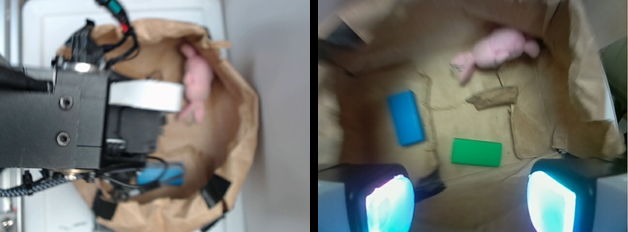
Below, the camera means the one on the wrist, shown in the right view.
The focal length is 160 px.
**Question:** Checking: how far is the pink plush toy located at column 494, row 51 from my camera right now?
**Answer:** Roughly 17.8 centimetres.

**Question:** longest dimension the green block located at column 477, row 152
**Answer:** 6.2 centimetres.

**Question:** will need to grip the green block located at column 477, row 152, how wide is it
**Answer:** roughly 3.1 centimetres

